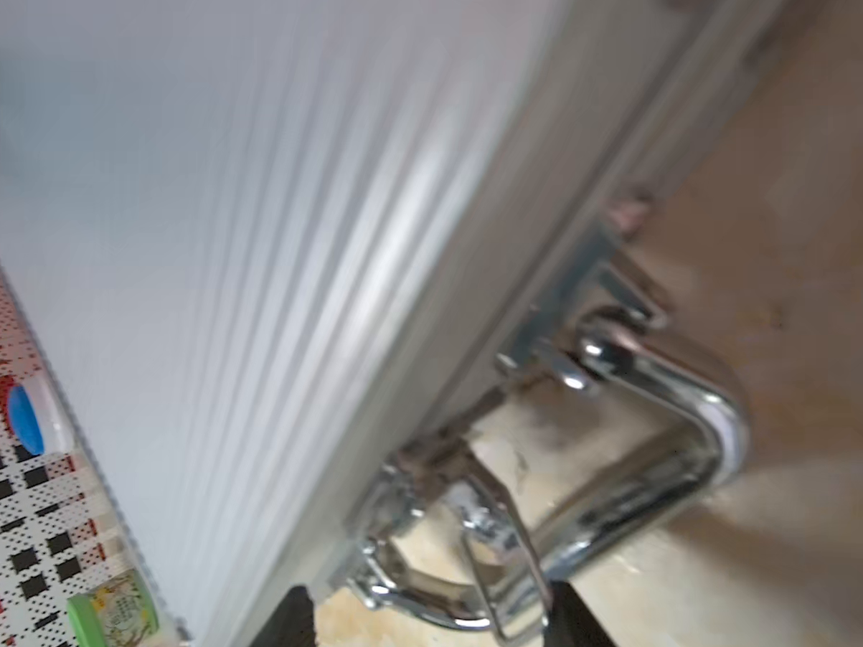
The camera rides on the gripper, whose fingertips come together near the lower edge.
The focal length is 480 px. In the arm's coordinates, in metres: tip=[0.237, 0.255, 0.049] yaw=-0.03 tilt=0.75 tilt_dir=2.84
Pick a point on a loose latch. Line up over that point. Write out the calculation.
Loose latch: pixel (505, 577)
Going straight down, the gripper lands at: (520, 526)
Offset right in the image ≈ 0.000 m
Offset up in the image ≈ -0.010 m
Image right, in the arm's axes = (cos(yaw), sin(yaw)) = (cos(-0.03), sin(-0.03)) = (1.000, -0.030)
Image up, in the arm's axes = (-sin(yaw), cos(yaw)) = (0.030, 1.000)
Move = offset right × image right + offset up × image up = 0.000 × (1.000, -0.030) + (-0.010) × (0.030, 1.000) = (0.000, -0.010) m
Goal = tip + move = (0.237, 0.255) + (0.000, -0.010) = (0.237, 0.245) m
Length of the move = √(0.000² + (-0.010)²) = 0.010 m
Lined up before moving (within 0.02 m)? 0.010 < 0.02, so yes
